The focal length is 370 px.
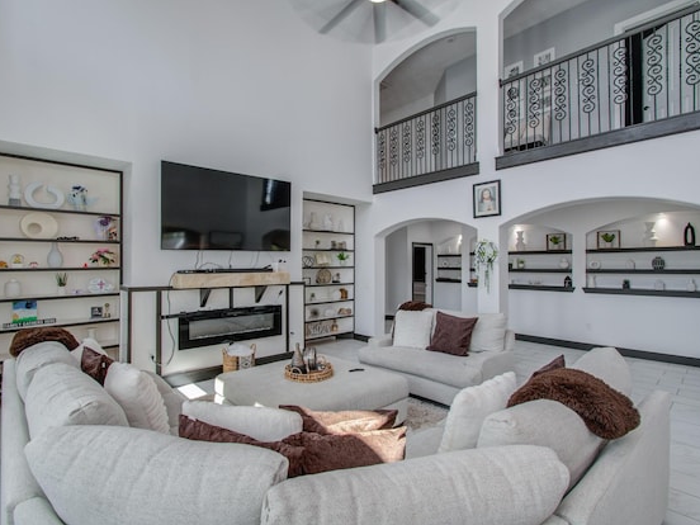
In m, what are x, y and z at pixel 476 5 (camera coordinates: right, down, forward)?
(1.75, -3.59, 5.27)

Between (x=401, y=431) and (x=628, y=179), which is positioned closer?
(x=401, y=431)

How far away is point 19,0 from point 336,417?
4.71m

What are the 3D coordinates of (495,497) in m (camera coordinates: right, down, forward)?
(0.35, 0.56, 0.91)

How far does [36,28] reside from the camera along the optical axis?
339 centimetres

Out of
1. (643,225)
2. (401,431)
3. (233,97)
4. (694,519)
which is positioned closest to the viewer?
(401,431)

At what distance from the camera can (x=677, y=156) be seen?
372 centimetres

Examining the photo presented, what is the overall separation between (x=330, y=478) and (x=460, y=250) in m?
8.06

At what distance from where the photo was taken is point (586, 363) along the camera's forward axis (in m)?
2.01

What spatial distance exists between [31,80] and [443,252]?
7.86 metres

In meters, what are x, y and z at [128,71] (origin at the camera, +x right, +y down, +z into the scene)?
(-2.45, -2.11, 3.96)

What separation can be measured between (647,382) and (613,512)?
4.14 metres

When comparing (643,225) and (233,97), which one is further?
(643,225)

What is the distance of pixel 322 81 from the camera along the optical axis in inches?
231

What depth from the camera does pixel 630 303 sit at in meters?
5.60

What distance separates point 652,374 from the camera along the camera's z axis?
473 cm

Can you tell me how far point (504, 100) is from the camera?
515 centimetres

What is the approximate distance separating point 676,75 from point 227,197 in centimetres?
621

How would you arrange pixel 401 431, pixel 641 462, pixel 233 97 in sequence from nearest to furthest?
pixel 401 431
pixel 641 462
pixel 233 97

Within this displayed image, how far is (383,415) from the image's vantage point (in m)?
1.41

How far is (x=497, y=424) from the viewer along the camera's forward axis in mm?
1177

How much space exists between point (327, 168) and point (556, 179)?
3187mm
